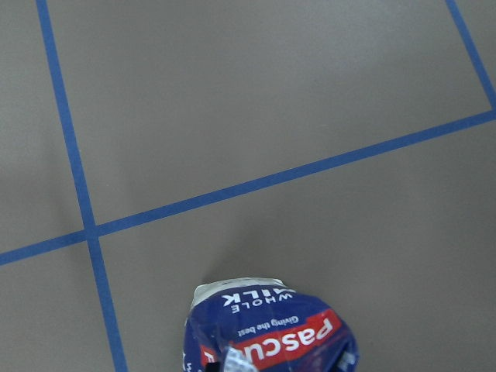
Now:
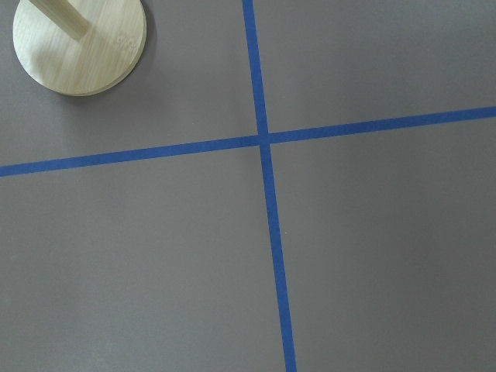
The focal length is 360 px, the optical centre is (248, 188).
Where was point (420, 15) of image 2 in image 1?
[234, 85]
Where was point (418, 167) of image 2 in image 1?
[256, 234]
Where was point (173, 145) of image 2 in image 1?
out of view
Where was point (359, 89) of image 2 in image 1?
[185, 165]
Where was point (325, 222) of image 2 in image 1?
[168, 312]
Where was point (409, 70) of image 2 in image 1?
[232, 139]
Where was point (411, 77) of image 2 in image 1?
[235, 145]
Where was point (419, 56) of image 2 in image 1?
[240, 124]
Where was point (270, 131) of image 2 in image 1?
[97, 223]
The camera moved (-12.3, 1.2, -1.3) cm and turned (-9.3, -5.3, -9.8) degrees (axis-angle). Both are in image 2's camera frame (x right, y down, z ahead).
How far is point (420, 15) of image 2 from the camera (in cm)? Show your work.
In image 1: (234, 85)
Lens distortion: small
Corrected for the turn = (234, 85) rotated by (9.3, 5.3, 9.8) degrees = (292, 20)
Parallax in x = 292 - 420 = -128 px
Pixels from centre = 292 - 248 = 44 px
Depth = (focal length * move right - pixels from centre * move ahead) / parallax = (360 * (-12.3) - 44 * (-1.3)) / (-128) = (-4428 - (-57.2)) / (-128) = -4370.8 / (-128) = 34.1 cm
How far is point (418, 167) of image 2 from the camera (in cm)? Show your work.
In image 1: (256, 234)
Lens distortion: small
Corrected for the turn = (256, 234) rotated by (9.3, 5.3, 9.8) degrees = (286, 179)
Parallax in x = 286 - 418 = -132 px
Pixels from centre = 286 - 248 = 38 px
Depth = (focal length * move right - pixels from centre * move ahead) / parallax = (360 * (-12.3) - 38 * (-1.3)) / (-132) = (-4428 - (-49.4)) / (-132) = -4378.6 / (-132) = 33.2 cm
